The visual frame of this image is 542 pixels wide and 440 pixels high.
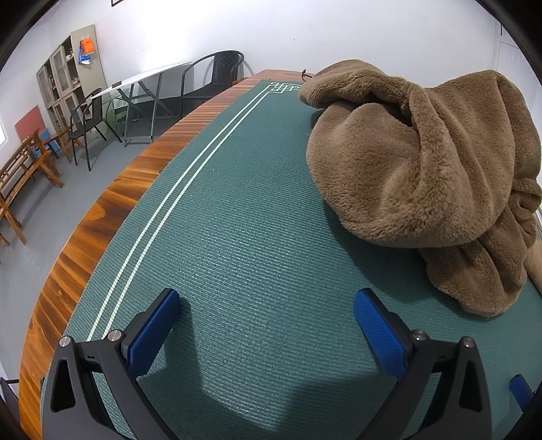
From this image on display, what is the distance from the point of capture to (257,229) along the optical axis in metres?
0.144

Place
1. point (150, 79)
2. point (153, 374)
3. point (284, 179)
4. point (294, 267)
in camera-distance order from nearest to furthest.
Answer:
point (153, 374), point (294, 267), point (284, 179), point (150, 79)

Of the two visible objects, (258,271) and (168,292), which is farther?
(258,271)

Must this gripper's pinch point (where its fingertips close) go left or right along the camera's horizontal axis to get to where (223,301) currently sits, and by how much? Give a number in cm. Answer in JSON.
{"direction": "left", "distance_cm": 2.5}

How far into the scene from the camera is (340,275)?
12.4 centimetres

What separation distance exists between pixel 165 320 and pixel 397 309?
13.8cm

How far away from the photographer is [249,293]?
0.117 metres

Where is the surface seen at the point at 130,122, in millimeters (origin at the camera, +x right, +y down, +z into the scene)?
(-1766, -1398, 2007)

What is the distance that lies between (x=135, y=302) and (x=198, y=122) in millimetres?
242

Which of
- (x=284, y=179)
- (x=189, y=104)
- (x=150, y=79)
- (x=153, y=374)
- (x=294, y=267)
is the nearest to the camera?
(x=153, y=374)

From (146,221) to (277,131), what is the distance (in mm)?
174

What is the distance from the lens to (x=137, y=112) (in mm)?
1836

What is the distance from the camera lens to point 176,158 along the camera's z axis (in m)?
0.197

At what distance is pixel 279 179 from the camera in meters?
0.175

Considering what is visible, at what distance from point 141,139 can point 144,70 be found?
0.898m

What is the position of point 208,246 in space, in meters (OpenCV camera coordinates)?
(-0.039, 0.011, 0.135)

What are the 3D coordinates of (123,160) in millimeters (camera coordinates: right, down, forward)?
(-1374, -672, 1565)

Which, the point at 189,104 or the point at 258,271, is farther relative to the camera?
the point at 189,104

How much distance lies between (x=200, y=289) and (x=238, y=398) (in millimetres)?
67

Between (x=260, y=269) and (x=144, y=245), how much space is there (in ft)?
0.285

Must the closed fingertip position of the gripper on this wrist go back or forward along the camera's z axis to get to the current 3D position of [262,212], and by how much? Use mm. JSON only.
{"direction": "forward", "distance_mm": 23}

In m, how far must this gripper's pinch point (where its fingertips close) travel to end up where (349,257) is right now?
0.058

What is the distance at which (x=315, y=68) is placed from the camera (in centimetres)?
136.6

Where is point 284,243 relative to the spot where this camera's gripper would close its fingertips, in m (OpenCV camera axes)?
(0.012, -0.026, 0.007)

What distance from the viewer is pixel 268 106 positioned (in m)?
0.273

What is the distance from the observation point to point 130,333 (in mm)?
65

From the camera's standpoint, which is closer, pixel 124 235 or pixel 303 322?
pixel 303 322
